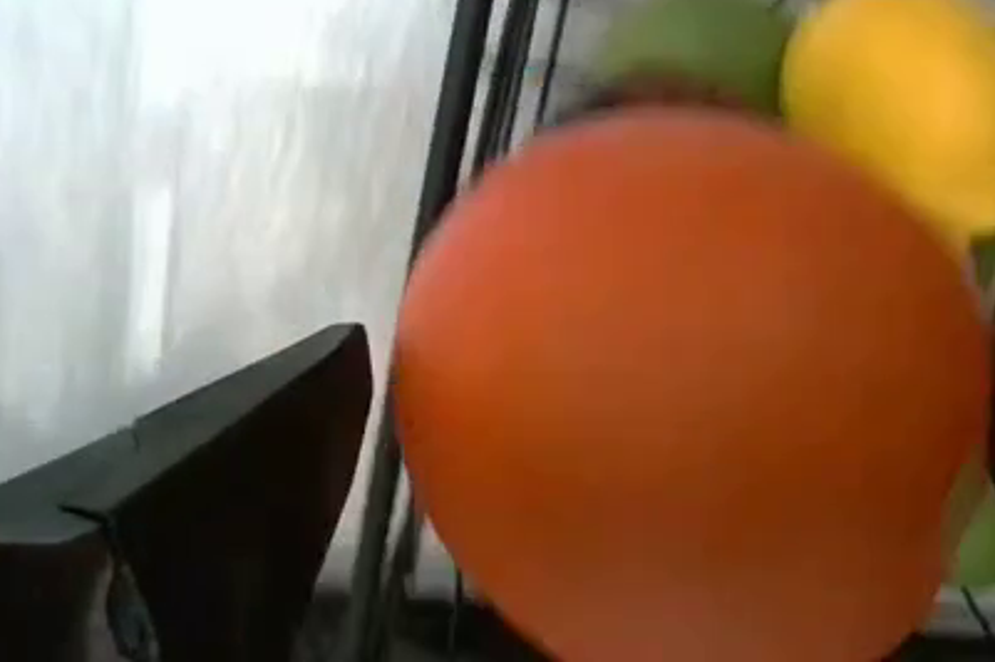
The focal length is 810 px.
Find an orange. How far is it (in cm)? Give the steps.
Pixel: (696, 343)
Endpoints: (398, 383), (991, 383)
Size in pixels = 991 - 398 = 593 px
Actual size ≈ 7.5 cm
Distance = focal length · actual size / size in pixels = 810 · 7.5 / 593 = 10.2 cm
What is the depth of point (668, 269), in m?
0.097
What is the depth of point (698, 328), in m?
0.095
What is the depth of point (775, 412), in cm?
9.5
